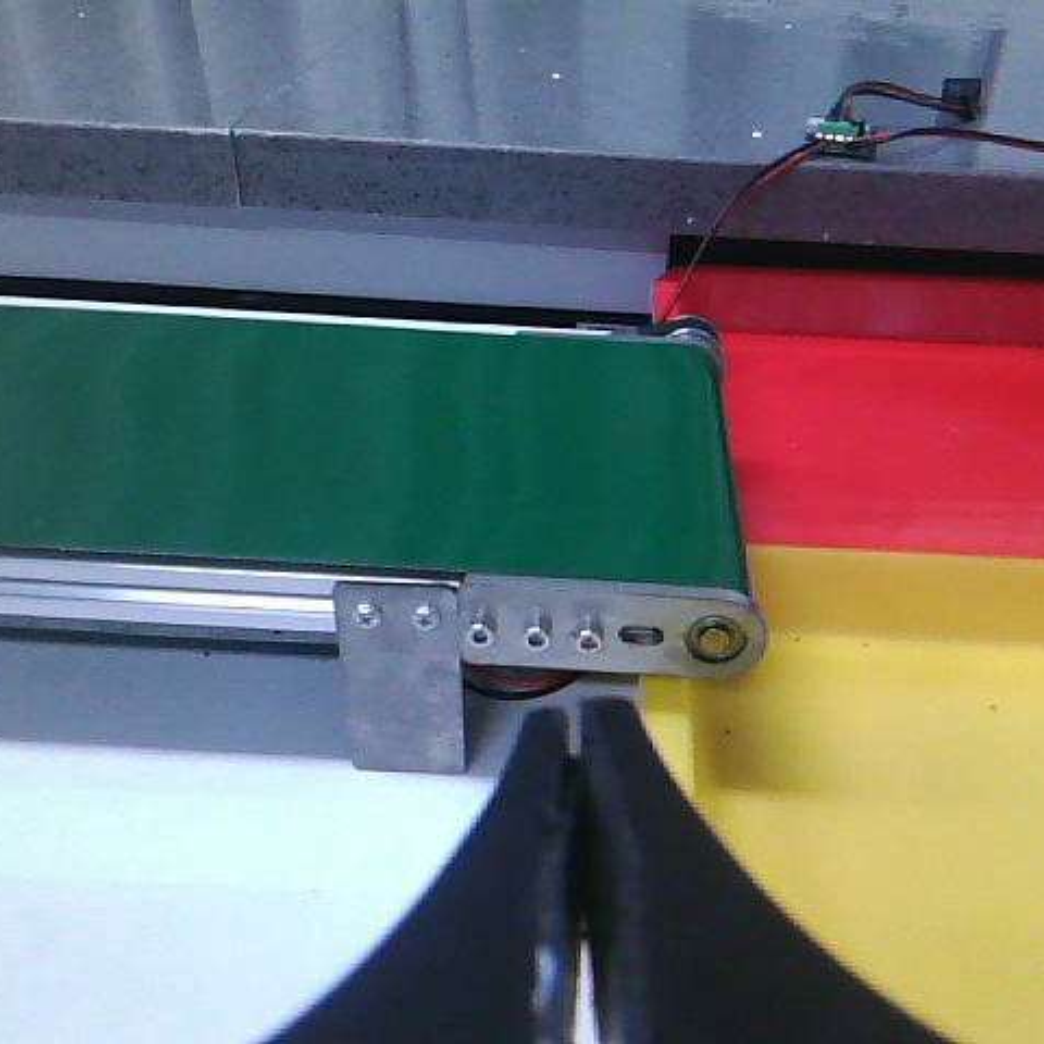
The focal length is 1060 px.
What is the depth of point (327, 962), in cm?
27.1
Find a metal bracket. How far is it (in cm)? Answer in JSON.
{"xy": [399, 629], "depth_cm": 29.1}
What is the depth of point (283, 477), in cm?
32.4
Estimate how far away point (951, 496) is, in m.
0.444
